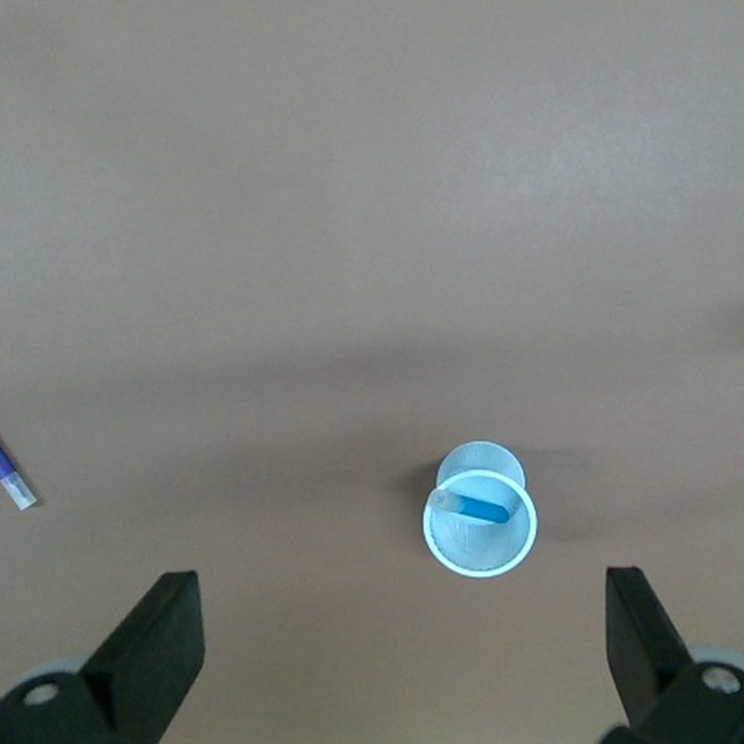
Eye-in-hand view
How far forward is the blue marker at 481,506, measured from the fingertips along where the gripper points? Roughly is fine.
Roughly 0.42 m ahead of the tips.
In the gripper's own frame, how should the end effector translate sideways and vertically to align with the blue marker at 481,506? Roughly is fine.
The sideways and vertical offset from the gripper's axis to the blue marker at 481,506 is 0.04 m to the right and 0.14 m down.
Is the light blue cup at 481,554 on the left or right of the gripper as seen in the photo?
Should be right.
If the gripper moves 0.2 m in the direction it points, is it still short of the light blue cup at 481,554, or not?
yep
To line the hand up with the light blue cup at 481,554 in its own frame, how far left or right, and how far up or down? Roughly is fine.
To center the light blue cup at 481,554 on the tool axis, the gripper moves 0.04 m to the right and 0.18 m down.
